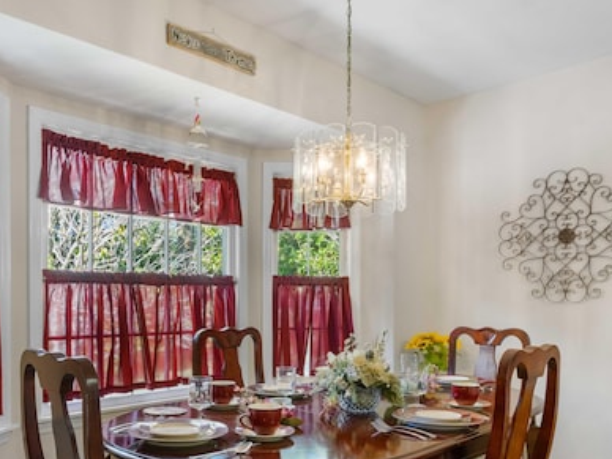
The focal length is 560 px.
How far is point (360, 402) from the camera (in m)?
2.121
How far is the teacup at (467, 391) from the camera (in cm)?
232.8
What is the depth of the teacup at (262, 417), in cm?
181.7
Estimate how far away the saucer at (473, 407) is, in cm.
229.3
